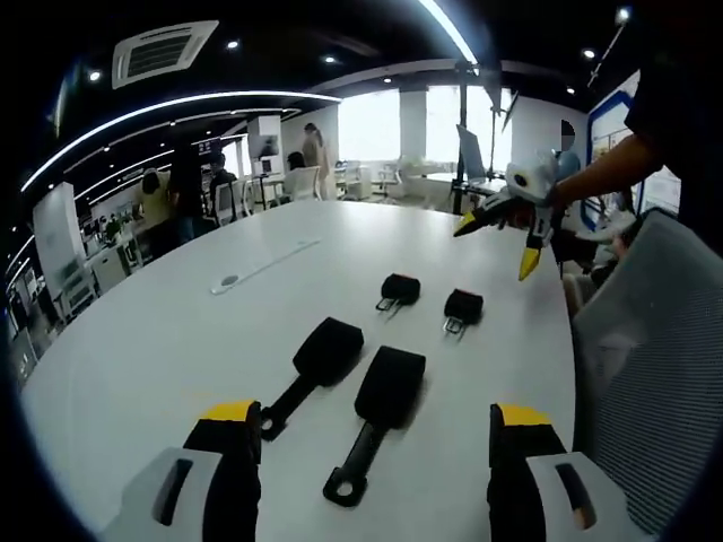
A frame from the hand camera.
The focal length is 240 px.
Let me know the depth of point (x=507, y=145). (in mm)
2937

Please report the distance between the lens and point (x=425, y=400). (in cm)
21.4

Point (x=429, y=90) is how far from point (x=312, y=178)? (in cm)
289.8

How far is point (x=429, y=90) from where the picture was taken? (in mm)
3119

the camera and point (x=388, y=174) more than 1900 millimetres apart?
Yes

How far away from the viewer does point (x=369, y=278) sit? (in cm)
41.3

